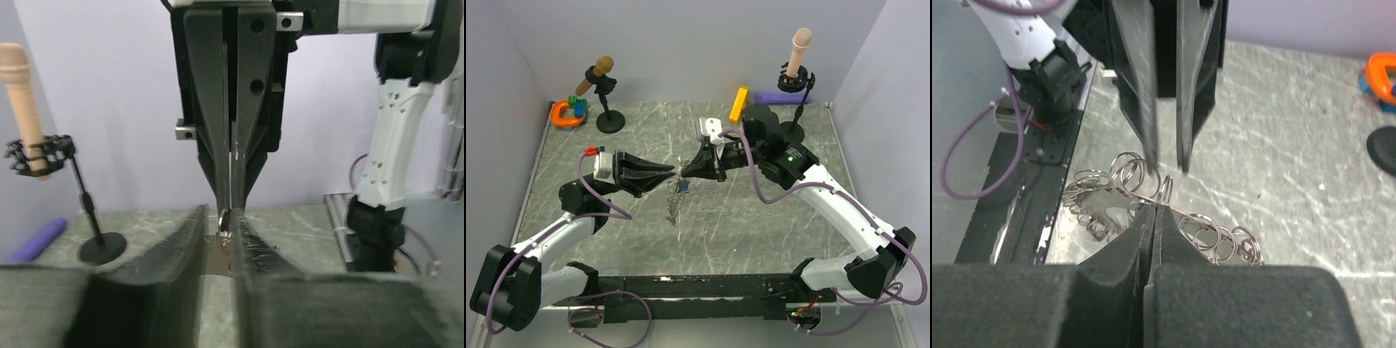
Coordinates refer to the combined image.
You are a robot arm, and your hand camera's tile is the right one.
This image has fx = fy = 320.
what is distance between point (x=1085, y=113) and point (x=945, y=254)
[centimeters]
30.6 cm
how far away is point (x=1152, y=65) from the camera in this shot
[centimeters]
14.7 cm
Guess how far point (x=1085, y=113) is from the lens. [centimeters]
57.4 cm
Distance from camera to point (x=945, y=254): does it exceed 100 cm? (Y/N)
N
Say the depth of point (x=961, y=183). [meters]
0.491 m
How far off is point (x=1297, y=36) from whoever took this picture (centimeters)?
70.5 cm
